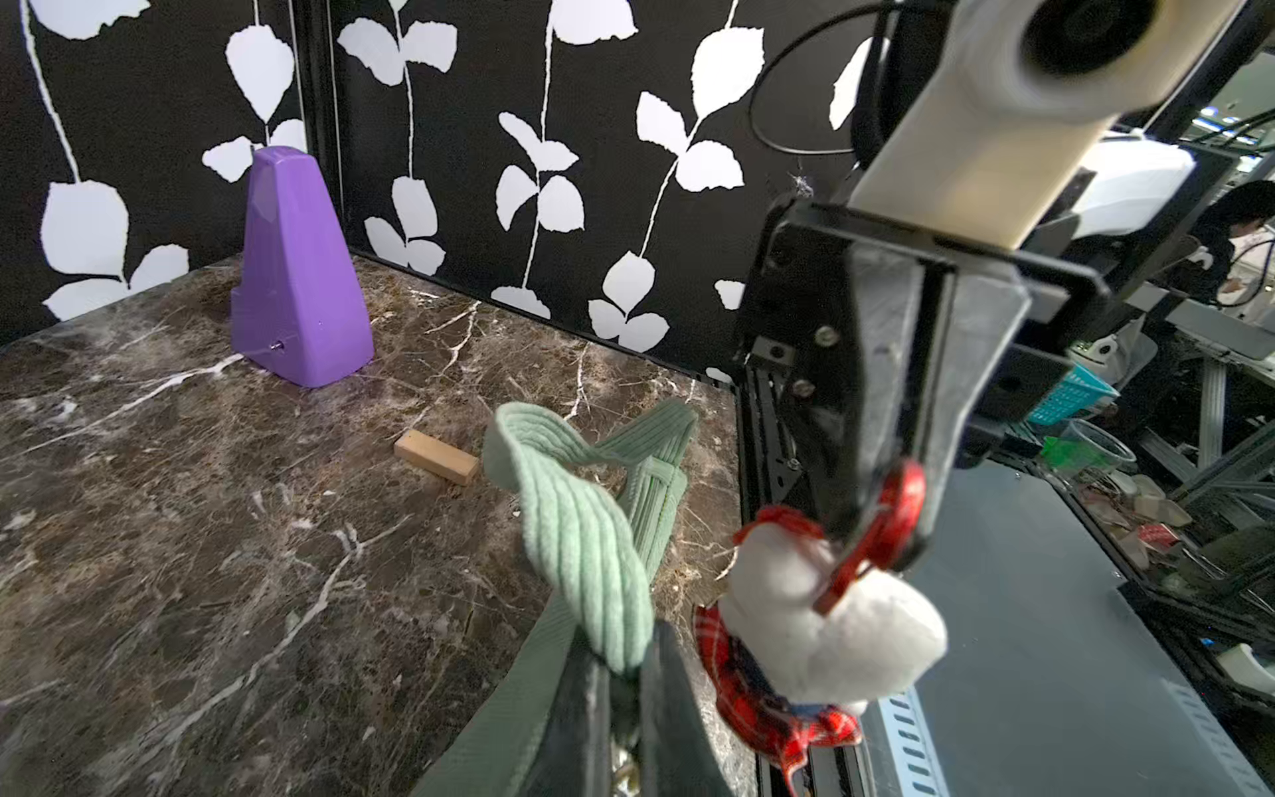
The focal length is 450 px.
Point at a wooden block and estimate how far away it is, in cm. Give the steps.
Location: (418, 449)
Edges: (398, 440), (474, 474)
Apparent span = √((474 − 398)² + (474 − 440)²) = 83 px
Actual span ≈ 7.9 cm
Distance from the camera = focal length × actual span ÷ apparent span = 450 × 7.9 ÷ 83 = 42.8 cm
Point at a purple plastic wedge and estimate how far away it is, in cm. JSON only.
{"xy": [299, 311], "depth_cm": 42.0}
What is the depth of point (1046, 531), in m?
0.646
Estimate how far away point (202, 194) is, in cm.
54.1
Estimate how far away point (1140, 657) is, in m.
0.508
